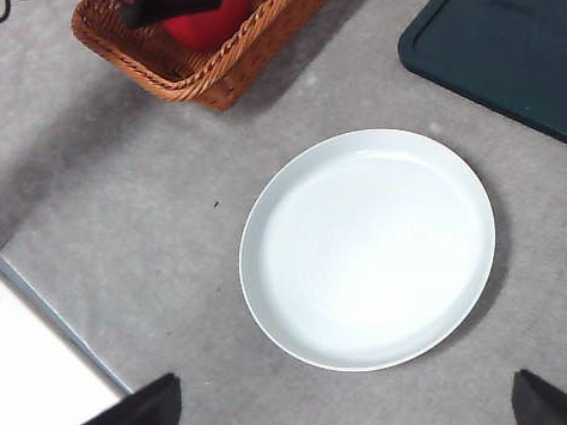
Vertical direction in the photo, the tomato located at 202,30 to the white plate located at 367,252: down.
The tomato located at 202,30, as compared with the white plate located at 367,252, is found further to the left in the image.
